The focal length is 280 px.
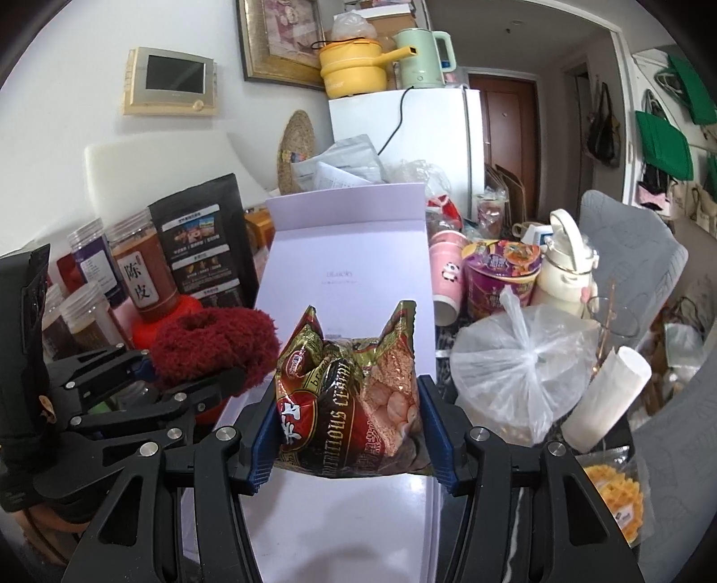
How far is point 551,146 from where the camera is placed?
7.146 feet

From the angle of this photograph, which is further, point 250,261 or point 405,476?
point 250,261

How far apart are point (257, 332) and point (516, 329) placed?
0.769 ft

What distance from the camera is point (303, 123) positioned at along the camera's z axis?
0.534 metres

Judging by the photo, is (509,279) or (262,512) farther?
(509,279)

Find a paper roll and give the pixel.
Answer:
(604,398)

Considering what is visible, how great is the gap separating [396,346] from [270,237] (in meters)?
0.481

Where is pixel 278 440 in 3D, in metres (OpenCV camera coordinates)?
(-0.026, 0.048, 0.088)

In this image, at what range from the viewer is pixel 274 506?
8.56 inches

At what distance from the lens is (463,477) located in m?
0.061

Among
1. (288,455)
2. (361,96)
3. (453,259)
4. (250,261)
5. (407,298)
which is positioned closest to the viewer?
(288,455)

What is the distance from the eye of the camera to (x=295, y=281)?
350mm

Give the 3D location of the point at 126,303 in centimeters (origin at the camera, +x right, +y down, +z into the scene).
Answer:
(-29.9, -0.4, 27.5)

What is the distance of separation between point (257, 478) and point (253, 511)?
0.227m

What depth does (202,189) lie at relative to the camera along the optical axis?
29.5cm

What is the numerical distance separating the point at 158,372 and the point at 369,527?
0.219 meters

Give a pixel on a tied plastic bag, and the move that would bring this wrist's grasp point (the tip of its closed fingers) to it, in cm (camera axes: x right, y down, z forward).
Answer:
[520, 372], offset (14.7, 2.2, 7.8)

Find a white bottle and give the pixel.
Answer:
(564,265)

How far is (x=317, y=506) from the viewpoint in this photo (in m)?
0.217

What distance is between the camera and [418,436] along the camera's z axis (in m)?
0.094
